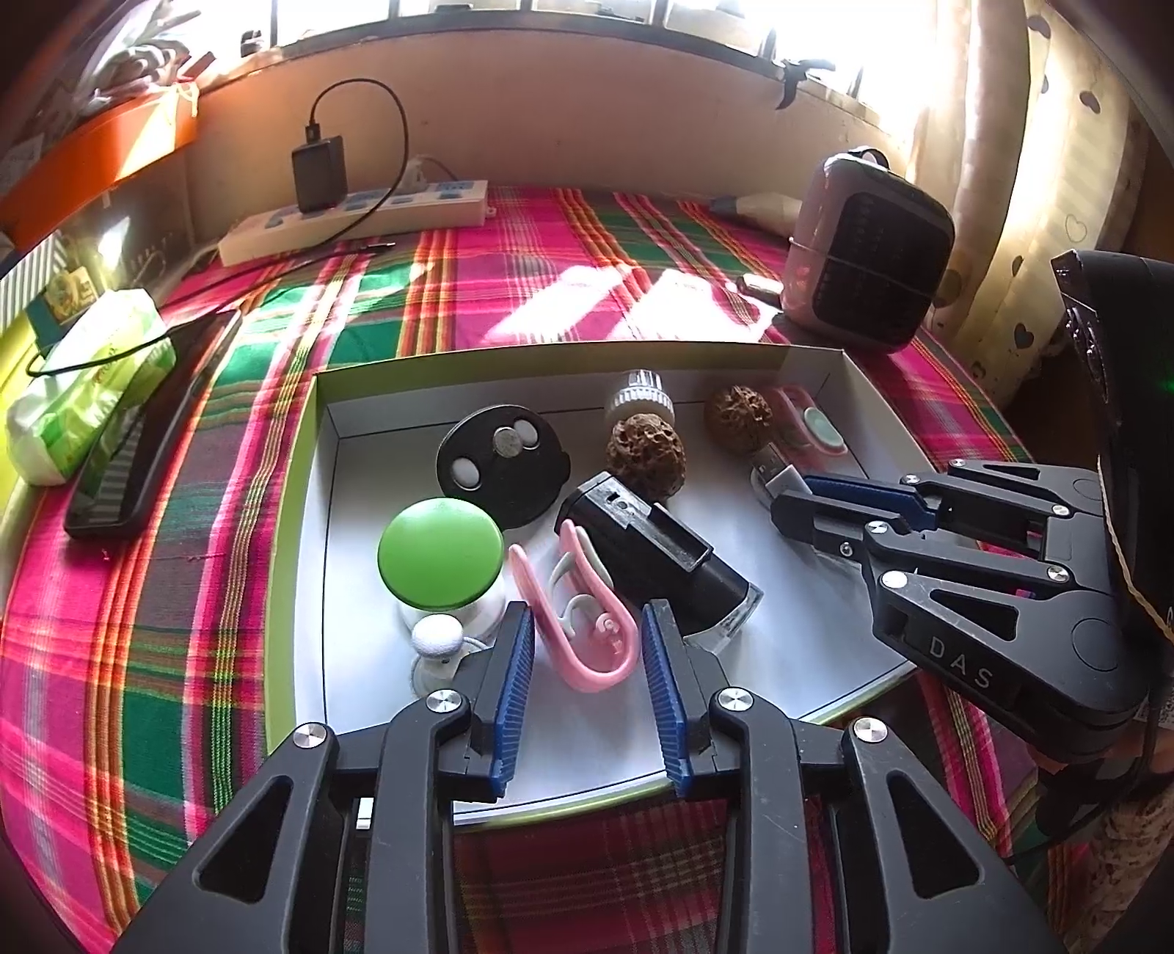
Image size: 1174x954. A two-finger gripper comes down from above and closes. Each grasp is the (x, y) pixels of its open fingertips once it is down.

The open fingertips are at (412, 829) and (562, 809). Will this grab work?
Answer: No

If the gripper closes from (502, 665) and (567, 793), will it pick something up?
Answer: No

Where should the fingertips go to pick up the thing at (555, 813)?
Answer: [[542, 760], [566, 851]]

